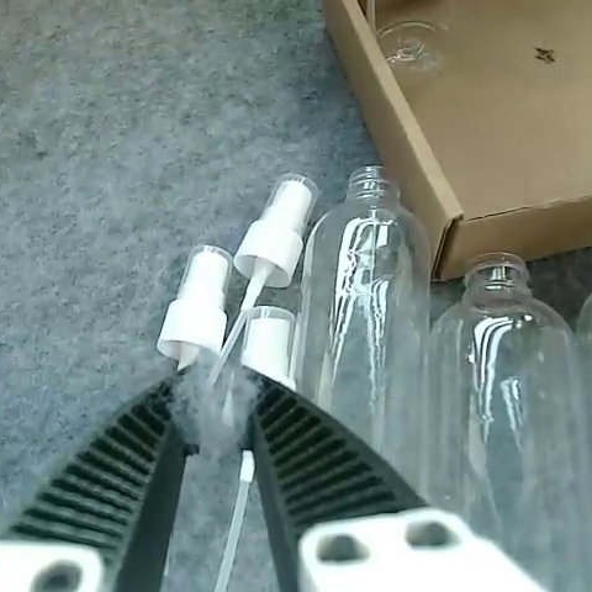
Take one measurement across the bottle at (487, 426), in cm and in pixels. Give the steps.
Physical size ≈ 4.9 cm
Opposite edges: (422, 432), (583, 419)
Apparent size = √((583 − 422)² + (432 − 419)²) = 162 px
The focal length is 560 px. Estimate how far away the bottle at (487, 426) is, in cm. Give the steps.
Depth = focal length × physical size ÷ apparent size = 560 × 4.9 ÷ 162 = 16.9 cm
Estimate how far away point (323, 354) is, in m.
0.174
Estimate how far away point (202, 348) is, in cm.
19.4
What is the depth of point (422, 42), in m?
0.258
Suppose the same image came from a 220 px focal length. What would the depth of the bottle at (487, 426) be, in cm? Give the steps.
Depth = focal length × physical size ÷ apparent size = 220 × 4.9 ÷ 162 = 6.7 cm
